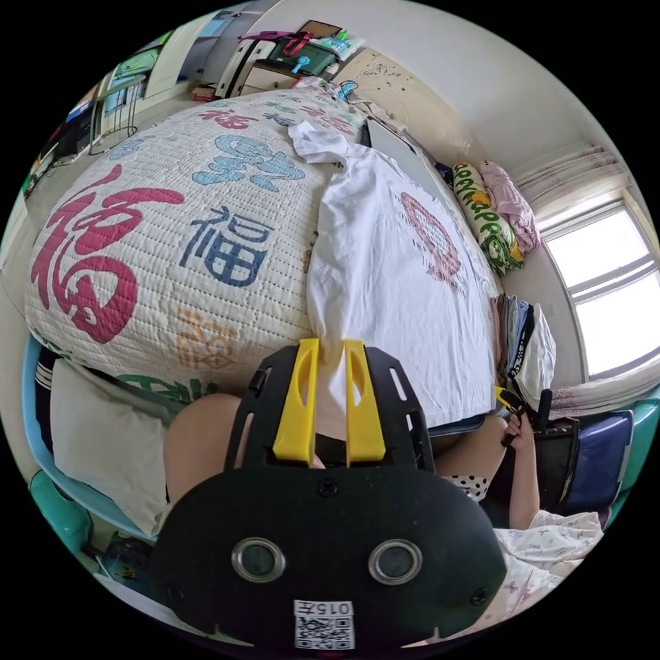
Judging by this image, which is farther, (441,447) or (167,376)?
(441,447)

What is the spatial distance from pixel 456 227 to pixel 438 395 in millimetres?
1141

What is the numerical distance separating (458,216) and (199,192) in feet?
6.78

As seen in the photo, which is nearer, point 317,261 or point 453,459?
point 317,261

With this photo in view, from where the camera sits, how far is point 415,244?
0.52 m

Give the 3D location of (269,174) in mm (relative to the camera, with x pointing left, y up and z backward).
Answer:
(144, 371, -335)

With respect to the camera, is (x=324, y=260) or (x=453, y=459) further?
(x=453, y=459)

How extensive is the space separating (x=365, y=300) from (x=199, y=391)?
14.94 inches

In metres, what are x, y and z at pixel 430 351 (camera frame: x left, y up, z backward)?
(-0.239, -0.035, -0.431)

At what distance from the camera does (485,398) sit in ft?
2.00

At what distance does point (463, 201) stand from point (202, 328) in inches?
118.15

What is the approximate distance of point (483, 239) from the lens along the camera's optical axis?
164.0cm

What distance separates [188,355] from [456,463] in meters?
1.03

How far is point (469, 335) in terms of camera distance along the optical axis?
1.988ft

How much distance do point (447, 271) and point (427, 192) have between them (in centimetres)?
67.0

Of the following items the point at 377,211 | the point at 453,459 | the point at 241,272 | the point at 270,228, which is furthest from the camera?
the point at 453,459

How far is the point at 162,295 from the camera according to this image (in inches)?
7.72

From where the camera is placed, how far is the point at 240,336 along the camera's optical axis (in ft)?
0.83

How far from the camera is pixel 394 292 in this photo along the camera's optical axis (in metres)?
0.40

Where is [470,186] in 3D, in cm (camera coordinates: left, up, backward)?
(-184.8, 200.4, -168.3)

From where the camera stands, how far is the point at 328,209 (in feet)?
1.23

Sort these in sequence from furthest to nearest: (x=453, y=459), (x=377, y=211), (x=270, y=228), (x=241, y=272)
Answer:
(x=453, y=459)
(x=377, y=211)
(x=270, y=228)
(x=241, y=272)

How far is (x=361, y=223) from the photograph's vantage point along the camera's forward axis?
39.9 cm
